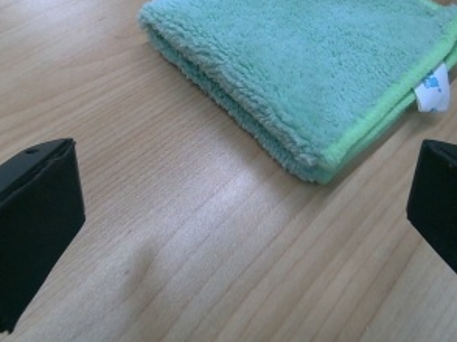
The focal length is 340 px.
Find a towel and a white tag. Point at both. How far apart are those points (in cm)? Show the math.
Towel: pixel (310, 47), depth: about 16.0 cm
White tag: pixel (432, 89), depth: about 15.2 cm
Gap across the image: about 5.8 cm
Depth gap = 16.0 - 15.2 = 0.8 cm
Total distance = sqrt(gap across the image^2 + depth gap^2) = sqrt(5.8^2 + 0.8^2) = 5.9 cm
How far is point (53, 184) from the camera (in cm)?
7.6
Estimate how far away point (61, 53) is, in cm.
18.1
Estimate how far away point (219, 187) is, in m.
0.147
